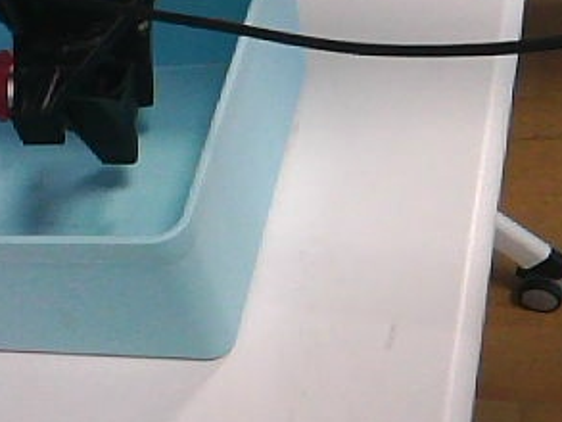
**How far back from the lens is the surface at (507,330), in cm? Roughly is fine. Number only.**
136

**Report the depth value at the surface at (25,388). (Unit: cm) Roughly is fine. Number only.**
43

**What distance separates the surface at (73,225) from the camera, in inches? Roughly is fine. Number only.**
20

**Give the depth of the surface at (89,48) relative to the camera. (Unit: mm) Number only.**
432

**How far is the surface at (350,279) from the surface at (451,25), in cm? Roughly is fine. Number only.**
19

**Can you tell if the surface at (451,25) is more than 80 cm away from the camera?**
Nope.

